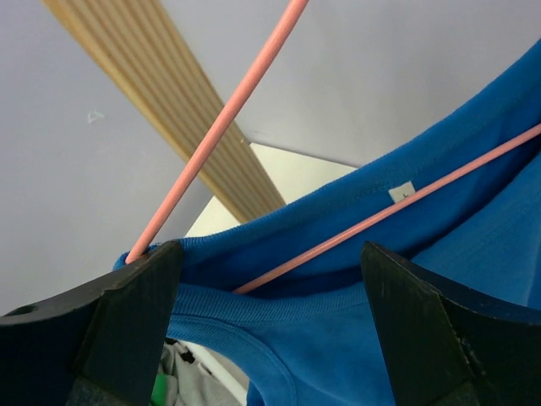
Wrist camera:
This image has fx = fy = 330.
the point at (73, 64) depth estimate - 482 mm
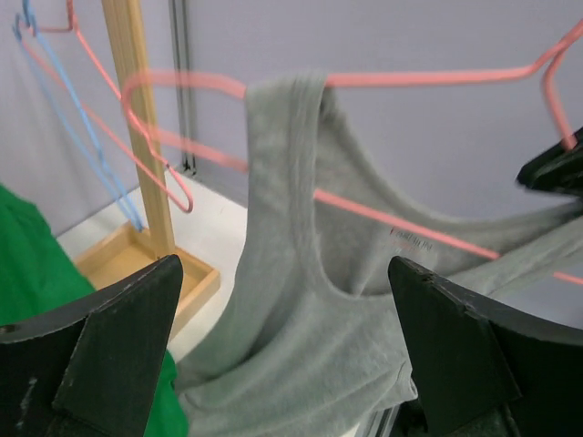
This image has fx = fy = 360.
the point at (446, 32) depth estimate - 531 mm
